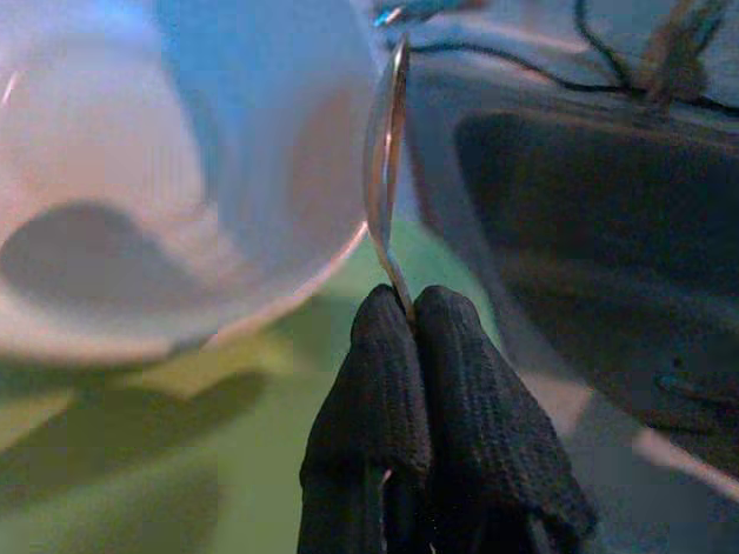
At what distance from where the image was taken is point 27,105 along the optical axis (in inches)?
5.94

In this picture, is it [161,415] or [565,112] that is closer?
[161,415]

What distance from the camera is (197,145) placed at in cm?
17.5

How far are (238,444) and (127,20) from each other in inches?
5.75

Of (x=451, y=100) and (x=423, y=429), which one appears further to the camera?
(x=451, y=100)

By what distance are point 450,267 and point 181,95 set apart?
0.122m

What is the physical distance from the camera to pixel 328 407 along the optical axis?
2.73 inches

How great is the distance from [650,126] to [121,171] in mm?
465

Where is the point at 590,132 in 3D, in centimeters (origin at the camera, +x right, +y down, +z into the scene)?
(20.5, -13.4, 44.0)

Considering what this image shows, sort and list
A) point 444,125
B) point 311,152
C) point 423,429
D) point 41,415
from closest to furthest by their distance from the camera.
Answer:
point 423,429, point 41,415, point 311,152, point 444,125

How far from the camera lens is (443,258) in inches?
7.90

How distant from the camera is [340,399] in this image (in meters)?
0.069

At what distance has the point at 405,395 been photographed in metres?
0.065

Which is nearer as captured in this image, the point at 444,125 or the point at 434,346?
the point at 434,346

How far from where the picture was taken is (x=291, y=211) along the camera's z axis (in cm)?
16.0

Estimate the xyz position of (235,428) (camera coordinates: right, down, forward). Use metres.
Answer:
(-0.036, 0.041, 0.130)

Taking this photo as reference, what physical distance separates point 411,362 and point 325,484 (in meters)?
0.021

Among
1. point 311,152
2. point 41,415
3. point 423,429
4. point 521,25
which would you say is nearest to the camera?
point 423,429

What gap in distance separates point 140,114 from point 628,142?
43.2cm

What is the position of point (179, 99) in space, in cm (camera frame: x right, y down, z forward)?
(-7.0, -6.5, 17.5)

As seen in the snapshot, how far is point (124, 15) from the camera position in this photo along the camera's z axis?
0.534ft

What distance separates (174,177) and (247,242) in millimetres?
40

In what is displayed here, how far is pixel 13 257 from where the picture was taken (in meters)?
0.136
